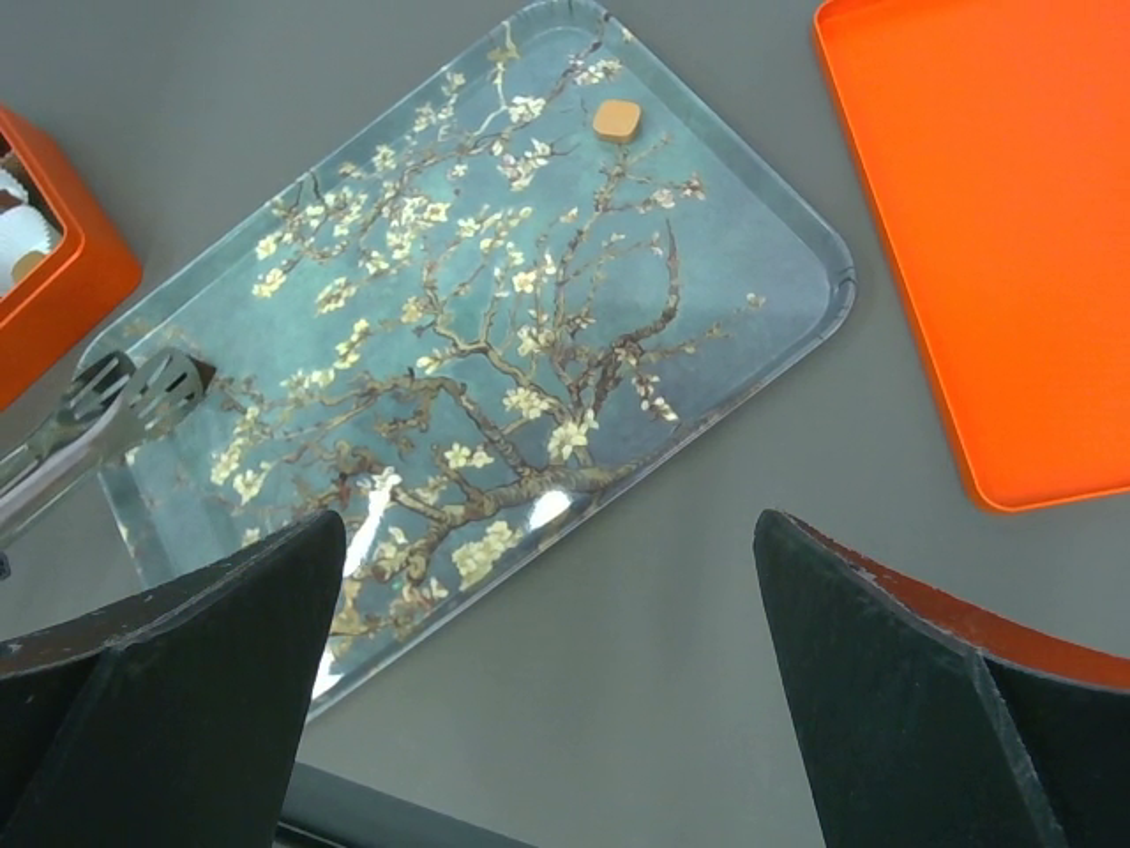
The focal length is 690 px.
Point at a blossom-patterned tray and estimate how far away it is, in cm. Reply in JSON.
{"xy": [497, 308], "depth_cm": 42.4}
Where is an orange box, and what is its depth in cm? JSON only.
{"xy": [89, 274], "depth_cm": 47.2}
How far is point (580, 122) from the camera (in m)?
0.447
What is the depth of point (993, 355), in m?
0.358
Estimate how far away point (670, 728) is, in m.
0.348
